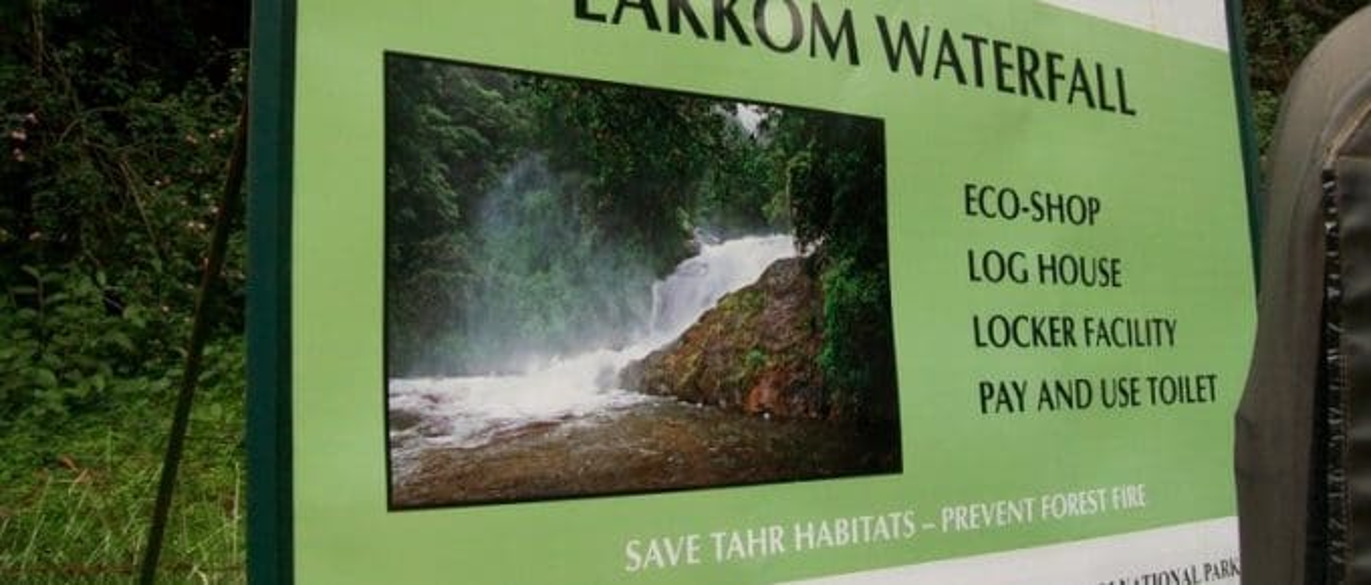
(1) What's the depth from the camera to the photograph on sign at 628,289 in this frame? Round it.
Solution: Approx. 1.9 metres.
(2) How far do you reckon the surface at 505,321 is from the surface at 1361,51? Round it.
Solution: Approx. 0.8 metres.
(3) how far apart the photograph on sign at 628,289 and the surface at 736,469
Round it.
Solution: Approx. 0.2 metres.
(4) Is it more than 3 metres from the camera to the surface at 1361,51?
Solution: No.
